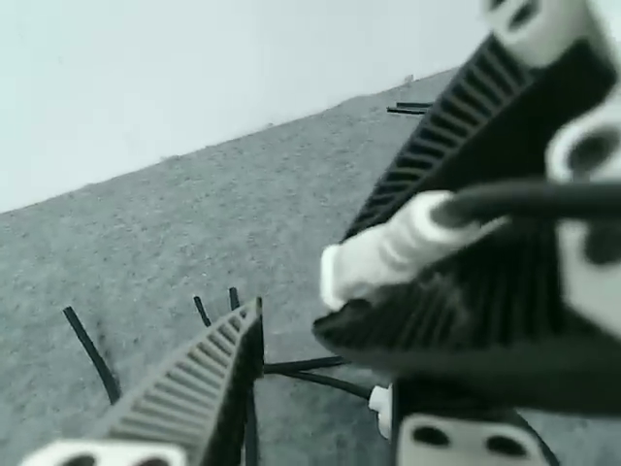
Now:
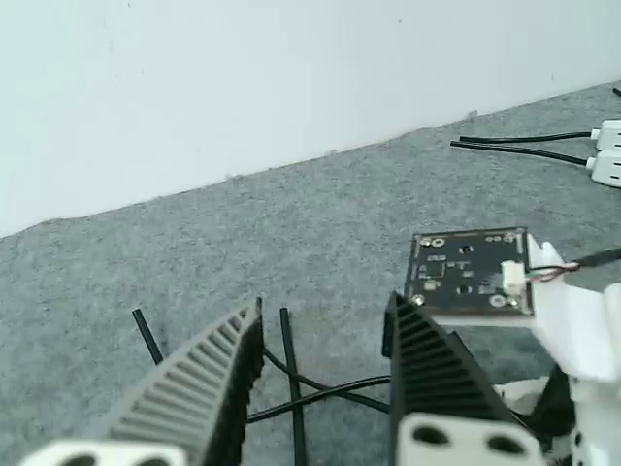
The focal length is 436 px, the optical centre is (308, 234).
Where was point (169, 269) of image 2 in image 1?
[103, 259]
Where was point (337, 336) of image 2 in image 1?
[280, 312]
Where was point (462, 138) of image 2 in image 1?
[399, 104]
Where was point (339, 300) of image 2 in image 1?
[281, 276]
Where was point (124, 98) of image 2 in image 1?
[36, 80]
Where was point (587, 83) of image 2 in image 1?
hidden
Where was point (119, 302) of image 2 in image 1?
[51, 299]
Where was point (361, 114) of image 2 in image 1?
[296, 84]
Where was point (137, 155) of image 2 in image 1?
[58, 141]
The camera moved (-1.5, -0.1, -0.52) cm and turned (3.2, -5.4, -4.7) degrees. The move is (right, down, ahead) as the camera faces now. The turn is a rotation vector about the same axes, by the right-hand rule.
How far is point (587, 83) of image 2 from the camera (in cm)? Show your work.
Same point in image 1: hidden, so can't triangulate
Estimated depth ≈ 60.5 cm
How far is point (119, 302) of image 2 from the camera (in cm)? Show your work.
Same point in image 1: (51, 299)
Lens distortion: small
With the camera's turn undone = (51, 299) rotated by (-3.2, 5.4, 4.7) degrees = (97, 301)
Shift in x = 97 − 119 = -22 px
Pixels from centre = 97 − 308 = -211 px
Depth = (focal length × move right − pixels from centre × move ahead) ÷ shift = (436 × (-1.5) − (-211) × (-0.52)) ÷ (-22) = (-654 − 109.72) ÷ (-22) = -763.72 ÷ (-22) = 34.7 cm
